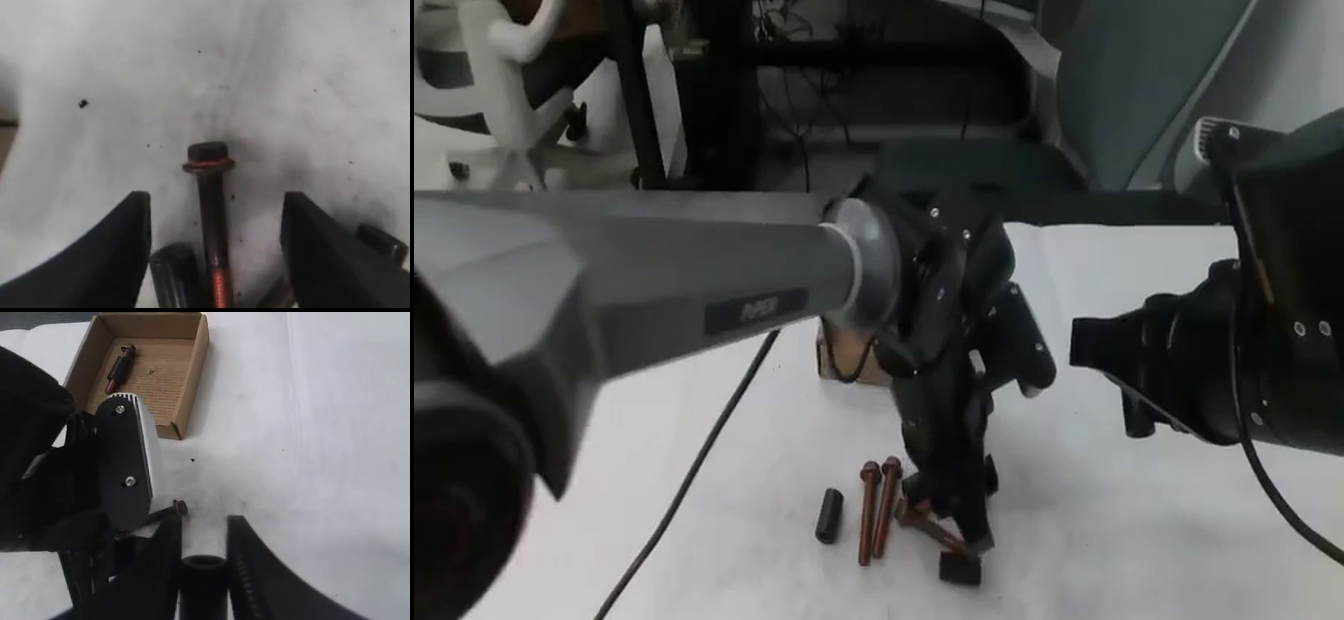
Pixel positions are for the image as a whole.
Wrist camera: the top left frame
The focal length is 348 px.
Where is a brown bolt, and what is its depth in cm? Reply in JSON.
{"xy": [211, 202], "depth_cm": 13.4}
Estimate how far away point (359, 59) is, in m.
0.144
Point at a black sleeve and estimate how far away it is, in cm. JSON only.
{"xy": [173, 274], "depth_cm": 12.2}
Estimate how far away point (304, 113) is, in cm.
14.5
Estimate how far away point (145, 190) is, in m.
0.149
